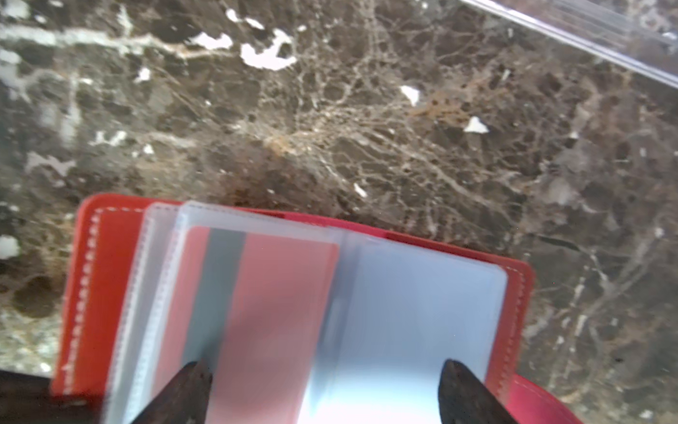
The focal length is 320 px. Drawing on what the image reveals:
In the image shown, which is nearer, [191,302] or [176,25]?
[191,302]

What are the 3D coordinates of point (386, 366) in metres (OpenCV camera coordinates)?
(0.017, 0.053, 0.124)

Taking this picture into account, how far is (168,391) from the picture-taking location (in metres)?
0.077

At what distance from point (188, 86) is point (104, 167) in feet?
0.146

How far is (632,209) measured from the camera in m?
0.135

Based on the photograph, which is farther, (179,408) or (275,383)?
(275,383)

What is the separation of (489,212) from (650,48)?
84 mm

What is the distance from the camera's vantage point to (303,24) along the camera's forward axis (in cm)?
12.1

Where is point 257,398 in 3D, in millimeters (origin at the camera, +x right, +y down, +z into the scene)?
(-27, 56, 107)

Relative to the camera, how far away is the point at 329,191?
12.8cm

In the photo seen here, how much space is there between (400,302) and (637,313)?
98 millimetres

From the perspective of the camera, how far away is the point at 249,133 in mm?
124

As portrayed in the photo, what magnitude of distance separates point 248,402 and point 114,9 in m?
0.143

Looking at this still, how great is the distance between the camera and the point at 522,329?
5.15 inches

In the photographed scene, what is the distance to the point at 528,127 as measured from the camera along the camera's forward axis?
13.0cm

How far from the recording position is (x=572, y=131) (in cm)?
13.1

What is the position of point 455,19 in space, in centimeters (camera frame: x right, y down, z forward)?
(4.5, -7.0, 12.4)

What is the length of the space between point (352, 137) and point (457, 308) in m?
0.072

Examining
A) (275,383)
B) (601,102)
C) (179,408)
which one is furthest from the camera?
(601,102)

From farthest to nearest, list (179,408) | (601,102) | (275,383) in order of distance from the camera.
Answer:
(601,102)
(275,383)
(179,408)

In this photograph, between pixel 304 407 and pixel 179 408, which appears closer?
pixel 179 408

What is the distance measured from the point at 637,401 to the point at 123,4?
0.252 m

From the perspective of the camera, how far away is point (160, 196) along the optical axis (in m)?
0.124
